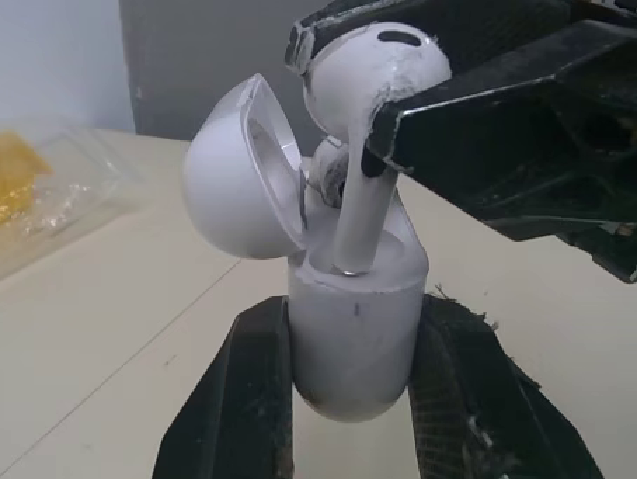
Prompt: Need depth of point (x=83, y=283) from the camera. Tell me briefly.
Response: The range from the camera to point (x=83, y=283) is 400 mm.

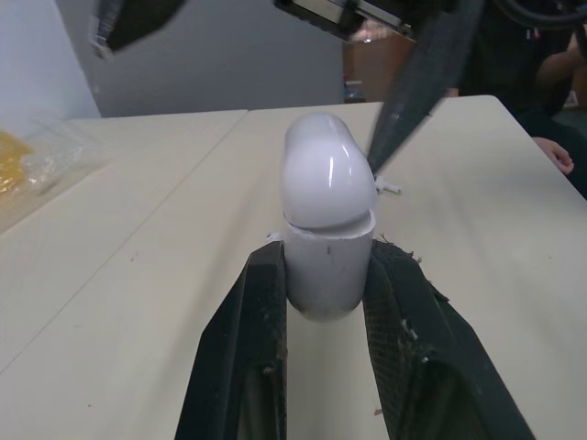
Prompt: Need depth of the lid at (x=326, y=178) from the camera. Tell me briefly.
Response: The range from the camera to the lid at (x=326, y=178) is 72 mm.

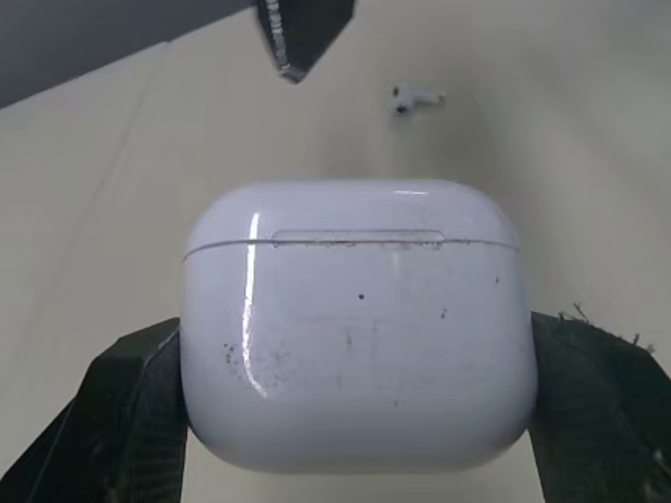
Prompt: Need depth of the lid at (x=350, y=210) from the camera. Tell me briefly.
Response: The range from the camera to the lid at (x=350, y=210) is 91 mm.

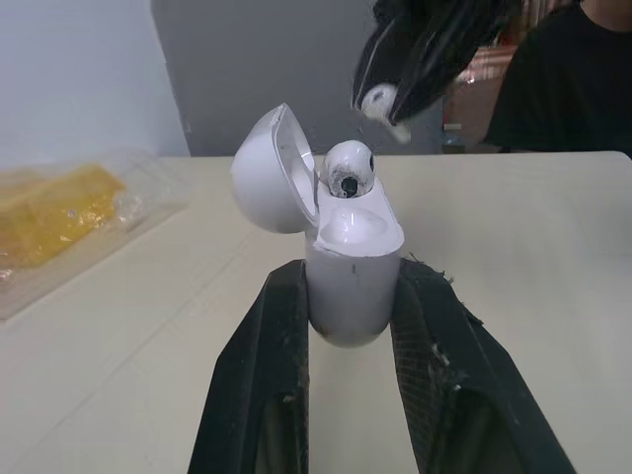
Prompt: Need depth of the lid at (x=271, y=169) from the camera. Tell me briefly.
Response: The range from the camera to the lid at (x=271, y=169) is 74 mm.

